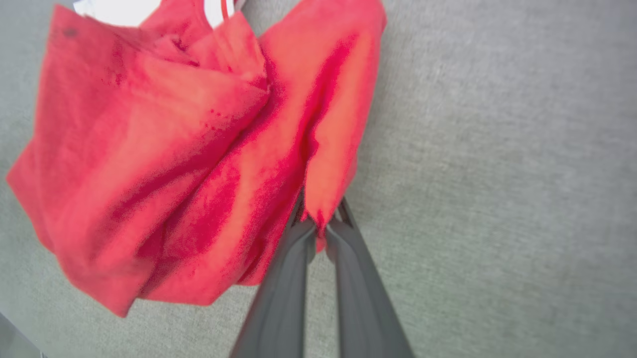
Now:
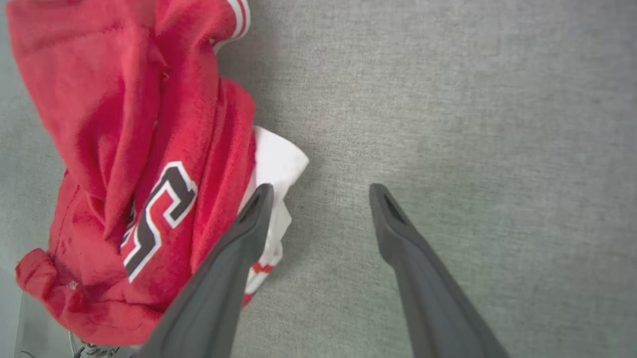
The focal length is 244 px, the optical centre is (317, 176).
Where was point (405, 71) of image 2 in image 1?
[502, 239]
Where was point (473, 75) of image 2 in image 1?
[574, 261]
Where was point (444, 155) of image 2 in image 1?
[530, 345]
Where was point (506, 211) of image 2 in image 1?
out of view
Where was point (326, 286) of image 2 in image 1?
out of view
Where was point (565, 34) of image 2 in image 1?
out of view
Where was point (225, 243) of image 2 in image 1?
on the gripper
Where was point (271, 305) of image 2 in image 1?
out of view
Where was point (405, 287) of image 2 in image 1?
on the gripper
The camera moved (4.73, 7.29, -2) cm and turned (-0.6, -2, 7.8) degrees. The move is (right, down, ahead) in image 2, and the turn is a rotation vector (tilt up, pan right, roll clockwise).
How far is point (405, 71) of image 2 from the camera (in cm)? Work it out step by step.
In image 1: (502, 239)
Lens distortion: small
Corrected for the turn = (502, 239) rotated by (0.6, 2, -7.8) degrees = (522, 211)
Parallax in y = 211 − 71 = 140 px
Pixels from centre = 211 − 176 = 35 px
Depth = (focal length × move down − pixels from centre × move ahead) / parallax = (244 × 7.29 − 35 × (-2)) / 140 = (1778.76 − (-70)) / 140 = 1848.76 / 140 = 13.2 cm
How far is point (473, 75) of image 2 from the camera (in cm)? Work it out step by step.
In image 1: (574, 261)
Lens distortion: too large to triangulate
Depth by eye ≈ 12.1 cm
